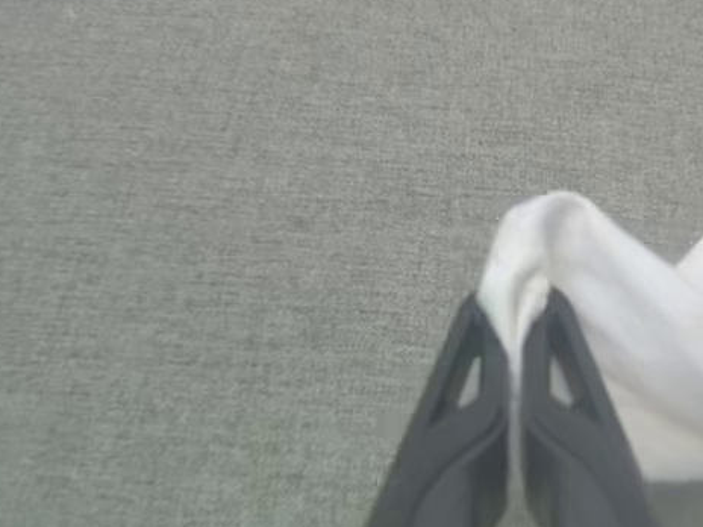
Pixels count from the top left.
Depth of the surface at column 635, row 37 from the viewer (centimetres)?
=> I'd estimate 20.7 cm.
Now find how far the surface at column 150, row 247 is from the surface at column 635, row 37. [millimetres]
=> About 144 mm, straight-line.
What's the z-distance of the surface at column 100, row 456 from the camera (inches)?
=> 6.3 in from the camera.
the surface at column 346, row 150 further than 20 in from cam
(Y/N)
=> N
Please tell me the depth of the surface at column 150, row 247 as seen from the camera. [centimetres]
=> The camera is 18.4 cm from the surface at column 150, row 247.
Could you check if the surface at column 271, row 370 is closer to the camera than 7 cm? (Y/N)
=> N
